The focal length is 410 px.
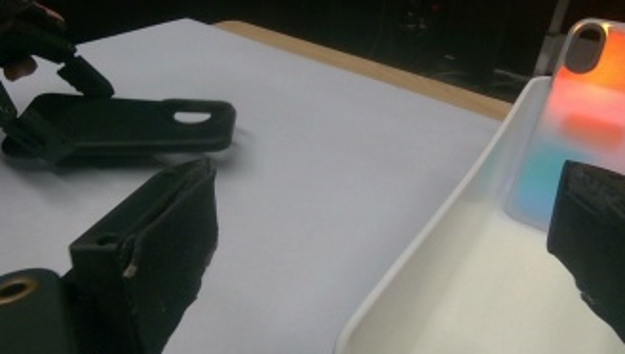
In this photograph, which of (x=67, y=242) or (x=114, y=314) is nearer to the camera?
(x=114, y=314)

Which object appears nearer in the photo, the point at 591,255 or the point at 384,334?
the point at 591,255

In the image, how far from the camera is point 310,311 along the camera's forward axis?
0.240 metres

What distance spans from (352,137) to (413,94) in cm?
12.7

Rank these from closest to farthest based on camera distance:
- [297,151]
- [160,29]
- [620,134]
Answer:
[620,134] < [297,151] < [160,29]

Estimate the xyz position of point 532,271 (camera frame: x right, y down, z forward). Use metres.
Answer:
(0.142, 0.061, 0.259)

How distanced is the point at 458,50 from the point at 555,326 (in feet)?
6.524

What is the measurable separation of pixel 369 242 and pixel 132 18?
1.303m

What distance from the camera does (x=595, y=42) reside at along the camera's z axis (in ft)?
0.841

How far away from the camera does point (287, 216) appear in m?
0.304

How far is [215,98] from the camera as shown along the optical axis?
451 millimetres

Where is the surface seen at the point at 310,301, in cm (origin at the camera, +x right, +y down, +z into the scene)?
(-0.1, 7.3, 24.6)

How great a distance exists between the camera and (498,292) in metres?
0.247

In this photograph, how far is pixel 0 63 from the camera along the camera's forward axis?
1.065 ft

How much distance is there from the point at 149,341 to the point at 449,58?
233.6cm

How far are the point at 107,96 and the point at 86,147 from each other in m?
0.079

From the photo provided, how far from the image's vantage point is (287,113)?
0.428 meters

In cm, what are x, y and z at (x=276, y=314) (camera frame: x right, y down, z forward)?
(-2.0, 7.7, 23.8)

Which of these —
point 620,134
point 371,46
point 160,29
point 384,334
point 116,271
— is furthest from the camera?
point 371,46

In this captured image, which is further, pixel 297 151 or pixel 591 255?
pixel 297 151

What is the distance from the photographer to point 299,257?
0.272 m

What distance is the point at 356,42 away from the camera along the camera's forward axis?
1.631 m

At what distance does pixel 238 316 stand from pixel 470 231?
0.144 meters
